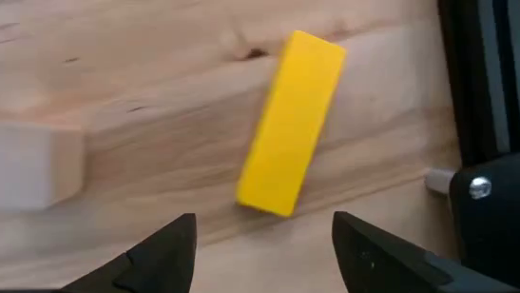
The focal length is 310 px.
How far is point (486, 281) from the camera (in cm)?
6.0
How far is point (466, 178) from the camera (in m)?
0.133
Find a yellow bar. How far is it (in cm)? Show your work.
Position in the image: (292, 122)
Opposite edges: (261, 211), (319, 38)
Apparent span = √((319 − 261)² + (211 − 38)²) = 182 px
True span ≈ 7.6 cm
Depth = focal length × true span / apparent span = 310 × 7.6 / 182 = 12.9 cm
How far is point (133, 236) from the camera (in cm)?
14.6
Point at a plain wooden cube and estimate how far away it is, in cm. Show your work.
Position in the image: (19, 166)
Opposite edges: (21, 209), (23, 125)
Apparent span = √((23 − 21)² + (209 − 125)²) = 84 px
True span ≈ 3.0 cm
Depth = focal length × true span / apparent span = 310 × 3.0 / 84 = 11.1 cm
